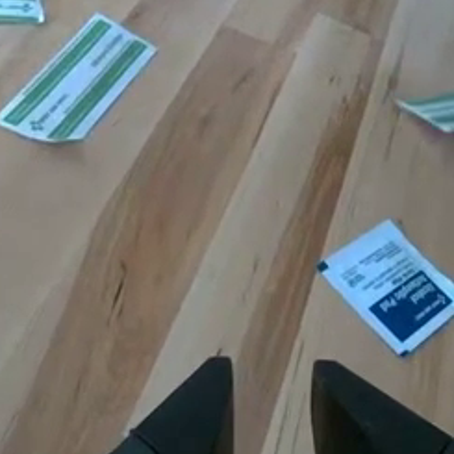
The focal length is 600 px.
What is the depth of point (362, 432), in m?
0.078
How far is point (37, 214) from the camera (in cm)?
22.7
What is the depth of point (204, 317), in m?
0.220
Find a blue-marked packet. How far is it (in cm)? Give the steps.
Location: (403, 297)
Endpoints: (350, 243), (437, 329)
Size in pixels = √((437 - 350)² + (329 - 243)²) = 122 px
Actual size ≈ 5.0 cm
Depth = focal length × actual size / size in pixels = 600 × 5.0 / 122 = 24.6 cm
